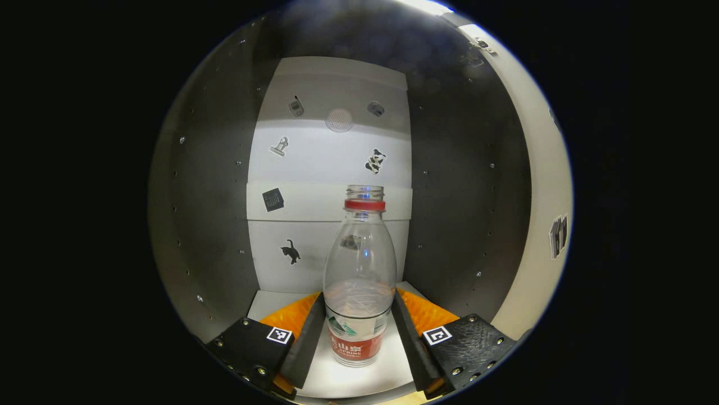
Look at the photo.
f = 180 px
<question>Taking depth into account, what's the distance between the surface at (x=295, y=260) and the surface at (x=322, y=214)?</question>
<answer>~11.9 centimeters</answer>
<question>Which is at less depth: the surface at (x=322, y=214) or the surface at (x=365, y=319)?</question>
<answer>the surface at (x=365, y=319)</answer>
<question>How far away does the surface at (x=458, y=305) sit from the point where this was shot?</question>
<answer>~21.5 centimeters</answer>
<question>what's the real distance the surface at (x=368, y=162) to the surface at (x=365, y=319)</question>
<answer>~31.5 centimeters</answer>
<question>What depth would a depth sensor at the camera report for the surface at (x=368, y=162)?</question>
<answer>~35.4 centimeters</answer>
